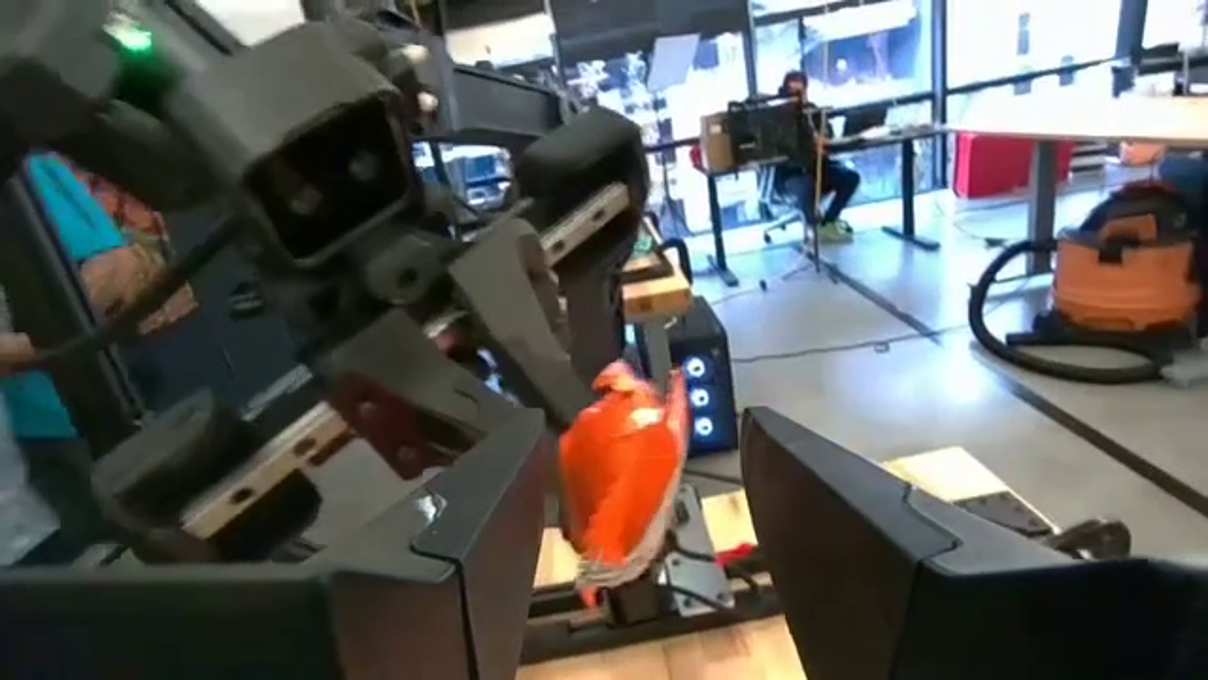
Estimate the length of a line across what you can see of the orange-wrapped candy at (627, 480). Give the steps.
True size ≈ 2.1 cm
Edge pixels: (561, 468), (674, 490)
Size in the image = √((674 − 561)² + (490 − 468)²) = 115 px
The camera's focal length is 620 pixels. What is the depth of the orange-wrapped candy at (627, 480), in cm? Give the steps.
Depth = focal length × true size ÷ size in the image = 620 × 2.1 ÷ 115 = 11.3 cm
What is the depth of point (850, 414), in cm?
238.0
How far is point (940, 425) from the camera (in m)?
2.194
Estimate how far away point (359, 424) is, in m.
0.167
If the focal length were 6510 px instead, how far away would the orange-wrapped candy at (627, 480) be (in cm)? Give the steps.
Depth = focal length × true size ÷ size in the image = 6510 × 2.1 ÷ 115 = 118.9 cm
